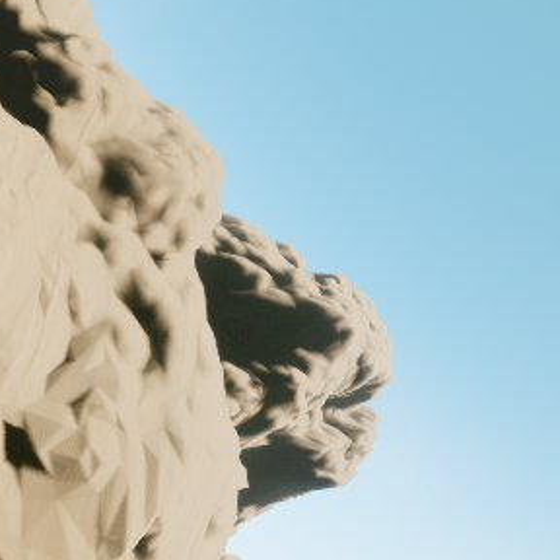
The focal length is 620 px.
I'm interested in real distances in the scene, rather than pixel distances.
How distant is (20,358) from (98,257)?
6753mm

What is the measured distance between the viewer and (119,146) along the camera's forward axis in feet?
93.5

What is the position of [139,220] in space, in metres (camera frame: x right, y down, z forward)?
(-6.33, -2.50, 27.39)

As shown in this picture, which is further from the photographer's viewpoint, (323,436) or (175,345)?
(323,436)

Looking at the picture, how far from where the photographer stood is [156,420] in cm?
1989

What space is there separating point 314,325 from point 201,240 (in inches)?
632

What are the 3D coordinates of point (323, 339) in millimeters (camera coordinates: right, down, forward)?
(2815, 4391, 44260)

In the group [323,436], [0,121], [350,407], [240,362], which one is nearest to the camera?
[0,121]

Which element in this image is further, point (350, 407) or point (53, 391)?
point (350, 407)

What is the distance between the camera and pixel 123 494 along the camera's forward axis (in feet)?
56.3

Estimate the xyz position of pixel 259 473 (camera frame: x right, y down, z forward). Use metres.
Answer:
(-1.80, 16.11, 50.01)

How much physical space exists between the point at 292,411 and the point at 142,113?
2199 centimetres

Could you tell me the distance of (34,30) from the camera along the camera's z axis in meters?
29.1

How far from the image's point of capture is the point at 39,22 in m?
30.2

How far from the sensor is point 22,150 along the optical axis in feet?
73.7

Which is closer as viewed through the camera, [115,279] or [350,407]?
[115,279]

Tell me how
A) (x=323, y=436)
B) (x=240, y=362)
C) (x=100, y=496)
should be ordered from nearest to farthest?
(x=100, y=496) < (x=240, y=362) < (x=323, y=436)

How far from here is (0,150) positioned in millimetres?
20417

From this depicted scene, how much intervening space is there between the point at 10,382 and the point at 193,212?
15130 millimetres

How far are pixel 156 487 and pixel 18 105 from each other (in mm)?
17709

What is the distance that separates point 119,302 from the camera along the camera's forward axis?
2225 cm

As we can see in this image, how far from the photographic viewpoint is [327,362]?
146 feet

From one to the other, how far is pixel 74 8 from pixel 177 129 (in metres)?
9.13
